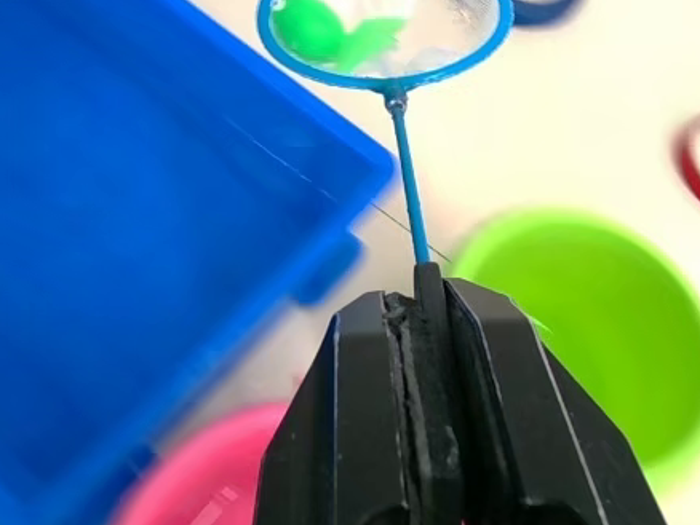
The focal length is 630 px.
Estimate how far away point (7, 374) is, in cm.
25.6
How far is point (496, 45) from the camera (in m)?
0.175
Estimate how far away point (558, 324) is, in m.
0.292
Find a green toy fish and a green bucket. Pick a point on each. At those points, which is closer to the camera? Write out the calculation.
Green toy fish: pixel (309, 31), depth ≈ 18.7 cm
Green bucket: pixel (611, 307), depth ≈ 28.0 cm
Compare the depths: 18.7 < 28.0
Closer to the camera: green toy fish
